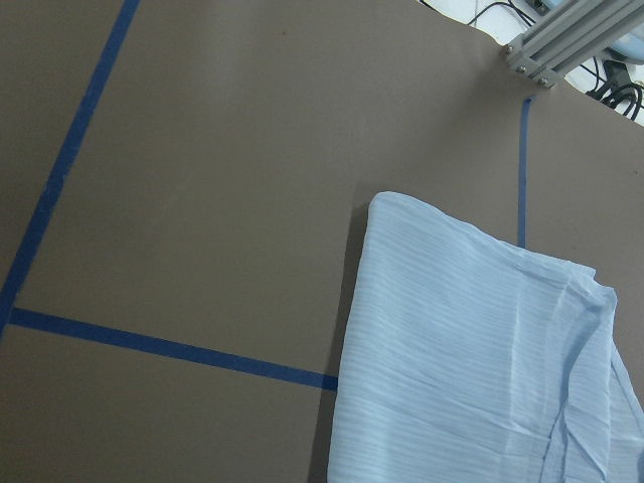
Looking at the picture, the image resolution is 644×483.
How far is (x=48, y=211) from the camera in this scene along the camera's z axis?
297mm

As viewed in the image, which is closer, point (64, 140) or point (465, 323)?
point (64, 140)

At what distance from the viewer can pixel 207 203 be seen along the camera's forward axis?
1.122 feet

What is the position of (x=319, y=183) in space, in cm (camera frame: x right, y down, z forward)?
(-0.3, -5.0, 38.6)

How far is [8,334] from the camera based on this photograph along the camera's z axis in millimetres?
271

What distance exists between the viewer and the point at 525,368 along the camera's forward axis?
41.8 centimetres

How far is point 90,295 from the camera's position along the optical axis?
0.964 ft

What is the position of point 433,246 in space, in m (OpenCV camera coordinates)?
(0.097, 0.001, 0.412)

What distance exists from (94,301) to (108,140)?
113 mm

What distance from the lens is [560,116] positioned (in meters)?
0.54

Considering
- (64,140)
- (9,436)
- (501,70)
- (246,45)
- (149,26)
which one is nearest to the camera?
(9,436)

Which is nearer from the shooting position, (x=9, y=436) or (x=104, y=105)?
(x=9, y=436)

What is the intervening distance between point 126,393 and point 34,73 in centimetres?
22.3

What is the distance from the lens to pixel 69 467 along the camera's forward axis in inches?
10.46

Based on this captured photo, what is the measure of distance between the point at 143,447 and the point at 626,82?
35.13 inches

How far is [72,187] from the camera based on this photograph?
307mm

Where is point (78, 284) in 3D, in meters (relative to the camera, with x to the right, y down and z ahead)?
(-0.153, 0.025, 0.293)

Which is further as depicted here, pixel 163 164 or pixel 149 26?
pixel 149 26

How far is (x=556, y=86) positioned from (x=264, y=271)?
0.43m

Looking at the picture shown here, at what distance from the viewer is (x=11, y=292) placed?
27.7cm

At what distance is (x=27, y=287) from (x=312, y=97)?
26.1cm

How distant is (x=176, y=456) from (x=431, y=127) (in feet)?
1.16

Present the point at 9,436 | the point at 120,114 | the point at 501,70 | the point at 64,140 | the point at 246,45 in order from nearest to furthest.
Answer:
the point at 9,436 → the point at 64,140 → the point at 120,114 → the point at 246,45 → the point at 501,70
